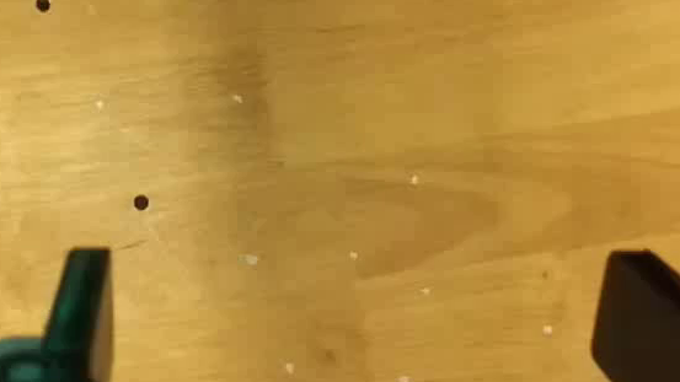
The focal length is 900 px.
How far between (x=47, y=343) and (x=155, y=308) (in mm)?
439

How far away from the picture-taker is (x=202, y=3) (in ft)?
1.763

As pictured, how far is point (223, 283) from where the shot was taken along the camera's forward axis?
1.815ft

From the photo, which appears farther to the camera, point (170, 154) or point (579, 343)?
point (579, 343)

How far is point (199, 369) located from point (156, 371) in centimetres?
2.7

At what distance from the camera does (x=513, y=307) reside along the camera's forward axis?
0.583 meters

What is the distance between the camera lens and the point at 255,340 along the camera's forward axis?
0.559 m

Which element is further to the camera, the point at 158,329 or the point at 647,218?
the point at 647,218

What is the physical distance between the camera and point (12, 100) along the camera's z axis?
0.524 m

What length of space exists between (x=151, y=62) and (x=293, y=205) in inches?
4.84

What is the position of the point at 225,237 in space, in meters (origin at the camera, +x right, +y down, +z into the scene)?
(-0.070, 0.029, 0.551)

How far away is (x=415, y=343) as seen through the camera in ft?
1.888

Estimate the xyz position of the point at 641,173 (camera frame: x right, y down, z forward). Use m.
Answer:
(0.181, -0.010, 0.588)

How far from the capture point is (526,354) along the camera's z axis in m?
0.587

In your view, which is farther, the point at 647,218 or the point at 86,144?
the point at 647,218

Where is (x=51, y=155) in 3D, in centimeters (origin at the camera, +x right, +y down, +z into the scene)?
(-17.5, -2.2, 53.0)

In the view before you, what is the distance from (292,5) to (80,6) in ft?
0.417

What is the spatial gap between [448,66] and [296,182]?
0.376ft

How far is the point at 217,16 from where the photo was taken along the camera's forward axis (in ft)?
1.770

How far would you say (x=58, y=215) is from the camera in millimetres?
534

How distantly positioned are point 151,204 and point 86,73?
8.9cm
